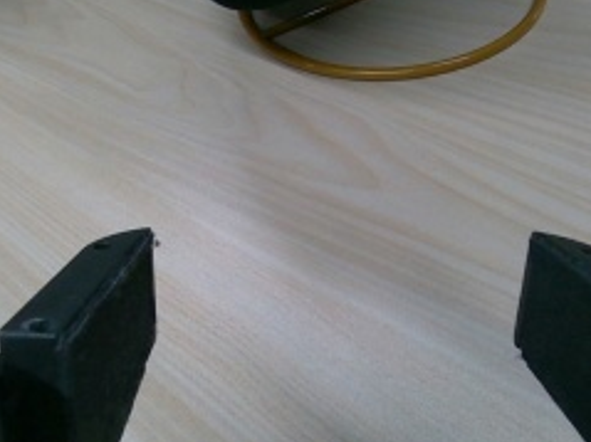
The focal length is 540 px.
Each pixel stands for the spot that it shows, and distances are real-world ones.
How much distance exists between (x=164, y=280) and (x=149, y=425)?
2.01 inches

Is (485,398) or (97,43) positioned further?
(97,43)

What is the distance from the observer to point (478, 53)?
9.53 inches

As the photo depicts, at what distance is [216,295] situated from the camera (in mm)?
184

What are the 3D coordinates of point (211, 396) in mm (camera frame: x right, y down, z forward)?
(-25, 53, 162)

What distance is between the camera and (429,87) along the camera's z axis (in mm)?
236

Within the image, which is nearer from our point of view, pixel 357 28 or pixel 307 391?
pixel 307 391

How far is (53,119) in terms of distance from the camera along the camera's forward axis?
0.254 metres

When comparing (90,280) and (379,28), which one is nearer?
(90,280)

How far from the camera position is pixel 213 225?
202 mm

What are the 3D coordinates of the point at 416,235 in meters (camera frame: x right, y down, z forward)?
(0.042, 0.005, 0.189)

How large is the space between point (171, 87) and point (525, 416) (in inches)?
7.98

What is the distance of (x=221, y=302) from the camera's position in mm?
182

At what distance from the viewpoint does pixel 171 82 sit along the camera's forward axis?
0.261 metres

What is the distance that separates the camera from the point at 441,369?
159 millimetres

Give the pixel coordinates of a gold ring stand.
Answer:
(404, 18)

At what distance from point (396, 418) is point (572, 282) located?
8.4cm

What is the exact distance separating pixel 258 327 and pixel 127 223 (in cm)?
7.2
